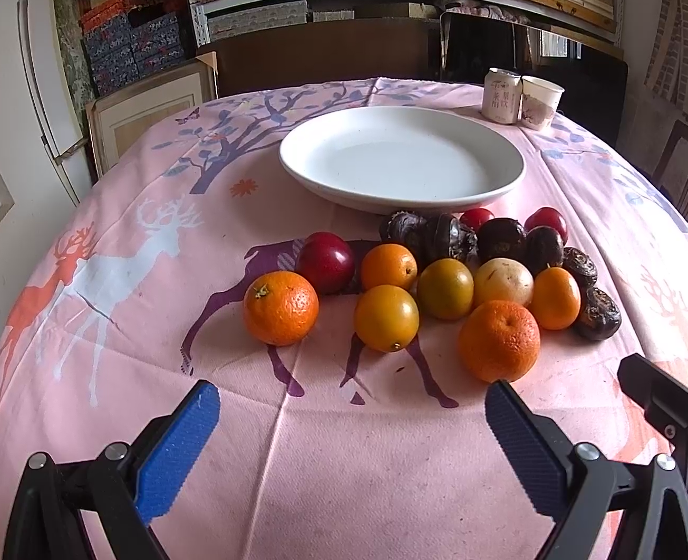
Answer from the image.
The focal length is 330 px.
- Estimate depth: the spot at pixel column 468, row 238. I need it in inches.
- ~8.2 inches
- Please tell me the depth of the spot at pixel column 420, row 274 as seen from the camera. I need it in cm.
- ~19.6 centimetres
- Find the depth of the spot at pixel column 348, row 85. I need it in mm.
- ~567 millimetres
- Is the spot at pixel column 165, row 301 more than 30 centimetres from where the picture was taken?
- no
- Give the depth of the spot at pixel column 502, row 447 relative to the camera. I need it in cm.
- ~8.8 centimetres
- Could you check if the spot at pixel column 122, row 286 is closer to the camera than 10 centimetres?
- no
